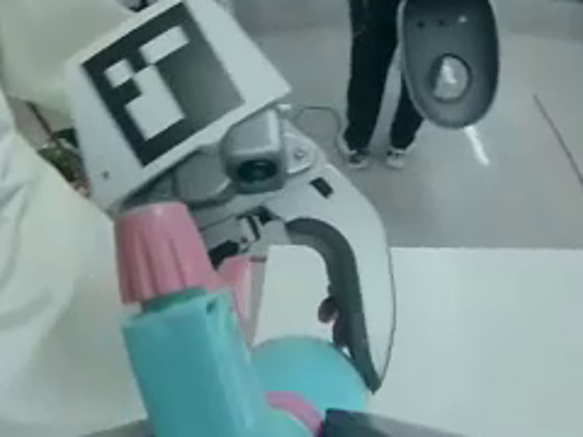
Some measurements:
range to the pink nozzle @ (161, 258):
0.06 m
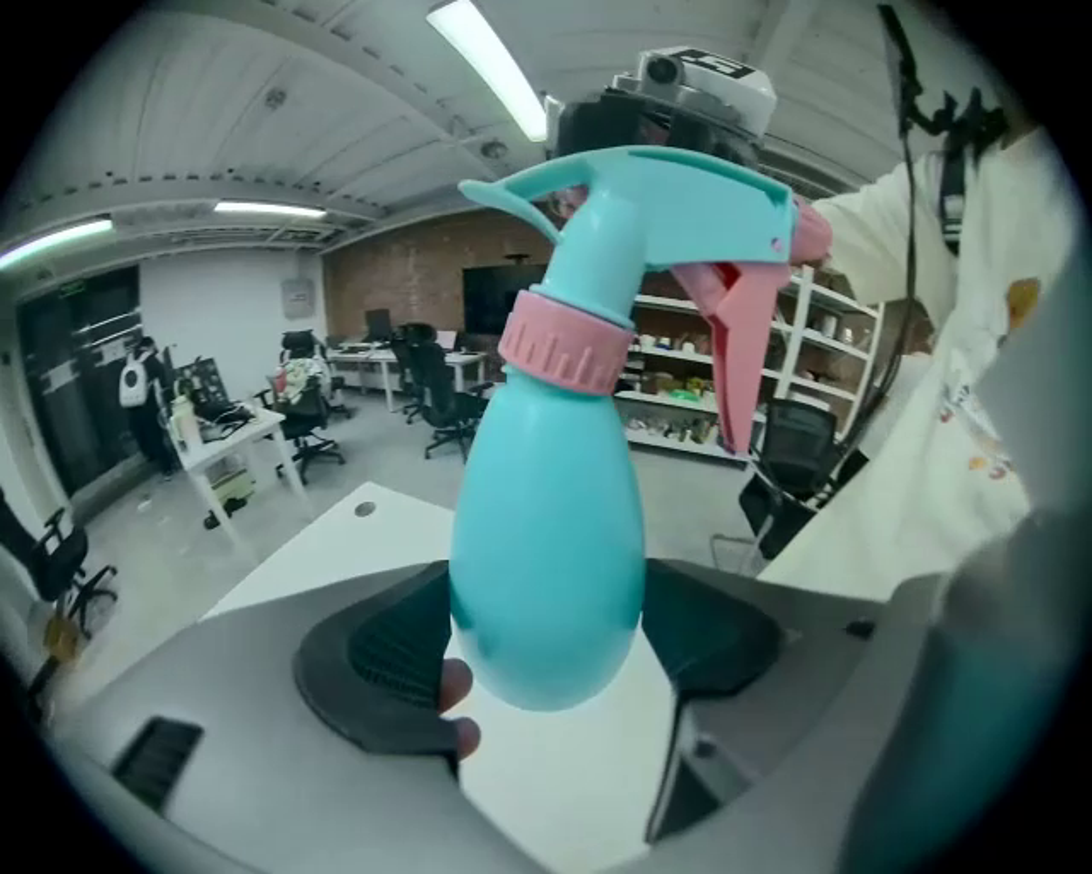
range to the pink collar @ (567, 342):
0.06 m
